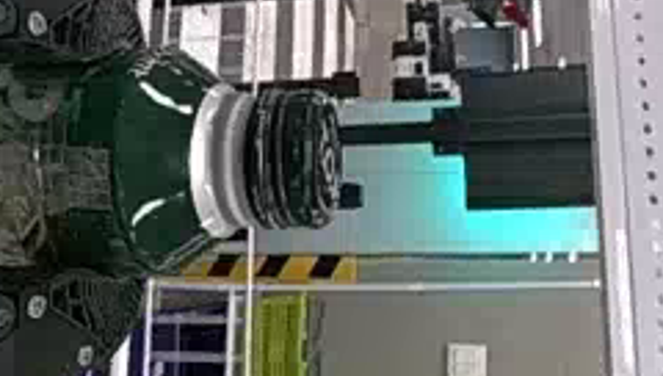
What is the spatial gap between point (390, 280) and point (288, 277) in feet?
1.162

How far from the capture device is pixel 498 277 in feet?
6.649

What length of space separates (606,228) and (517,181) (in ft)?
3.349

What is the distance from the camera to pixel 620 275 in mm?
385

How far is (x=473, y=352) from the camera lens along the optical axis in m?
1.980

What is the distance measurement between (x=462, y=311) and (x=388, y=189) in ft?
1.594

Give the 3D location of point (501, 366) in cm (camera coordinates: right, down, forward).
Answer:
(55.4, 58.0, 195.9)

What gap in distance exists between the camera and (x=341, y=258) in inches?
83.59

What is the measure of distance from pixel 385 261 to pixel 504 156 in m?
0.867

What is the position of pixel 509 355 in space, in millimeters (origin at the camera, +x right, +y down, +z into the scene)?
(582, 544, 1958)

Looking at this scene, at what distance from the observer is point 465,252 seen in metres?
2.050

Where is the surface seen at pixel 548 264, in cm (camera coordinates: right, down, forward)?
(73.3, 25.6, 201.1)

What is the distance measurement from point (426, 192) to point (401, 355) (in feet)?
1.834

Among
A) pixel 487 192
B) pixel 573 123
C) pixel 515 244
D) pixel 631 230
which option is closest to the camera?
pixel 631 230

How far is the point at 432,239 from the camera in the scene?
81.66 inches

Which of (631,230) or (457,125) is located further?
(457,125)

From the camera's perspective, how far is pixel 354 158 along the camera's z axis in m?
2.179

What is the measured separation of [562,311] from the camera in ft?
6.386

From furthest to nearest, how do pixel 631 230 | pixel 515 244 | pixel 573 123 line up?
pixel 515 244
pixel 573 123
pixel 631 230

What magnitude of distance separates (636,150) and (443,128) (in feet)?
3.087

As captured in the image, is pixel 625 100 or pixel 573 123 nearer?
pixel 625 100

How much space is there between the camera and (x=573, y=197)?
1.401 metres
